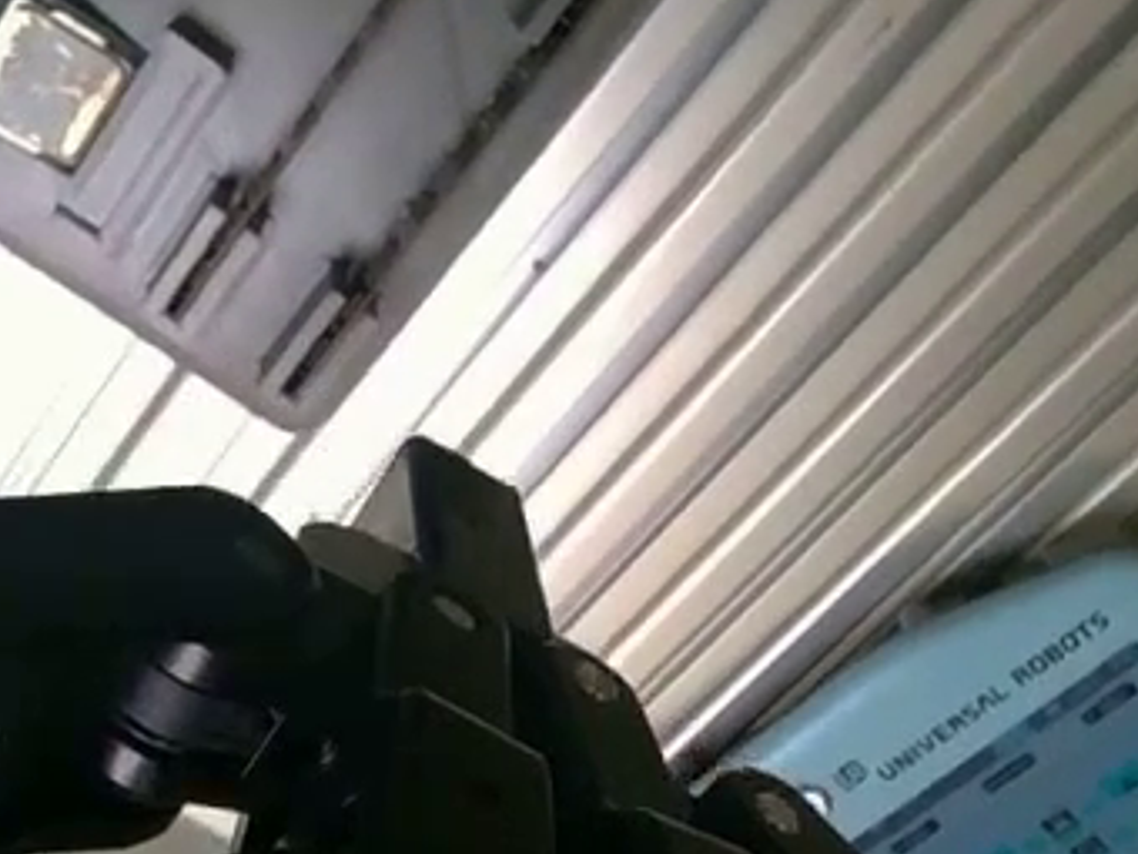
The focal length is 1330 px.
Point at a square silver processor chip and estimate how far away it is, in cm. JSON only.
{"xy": [41, 78], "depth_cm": 31.7}
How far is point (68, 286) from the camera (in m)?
0.350
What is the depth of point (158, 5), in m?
0.316
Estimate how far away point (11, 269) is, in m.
0.356
